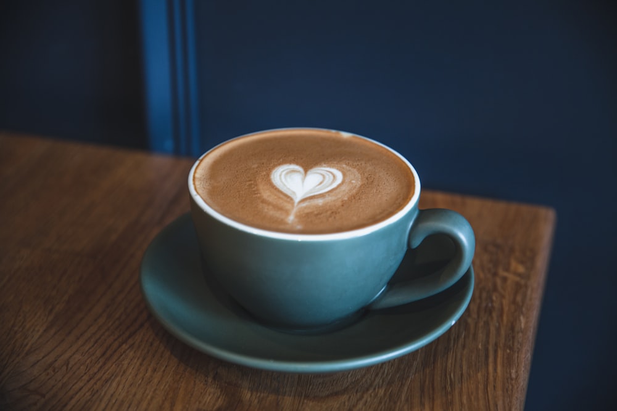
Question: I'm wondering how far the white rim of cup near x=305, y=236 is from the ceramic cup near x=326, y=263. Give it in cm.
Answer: approx. 1.7 cm

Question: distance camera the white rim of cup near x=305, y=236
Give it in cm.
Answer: approx. 39.2 cm

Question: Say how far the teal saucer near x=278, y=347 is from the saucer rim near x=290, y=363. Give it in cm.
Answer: approx. 2.6 cm

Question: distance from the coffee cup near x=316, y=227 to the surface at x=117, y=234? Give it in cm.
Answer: approx. 17.7 cm

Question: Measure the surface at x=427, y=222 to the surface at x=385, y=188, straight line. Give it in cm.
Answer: approx. 2.8 cm

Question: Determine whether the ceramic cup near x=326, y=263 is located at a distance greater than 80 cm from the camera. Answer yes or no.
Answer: no

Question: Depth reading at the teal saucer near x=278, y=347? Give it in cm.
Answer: approx. 41.9 cm

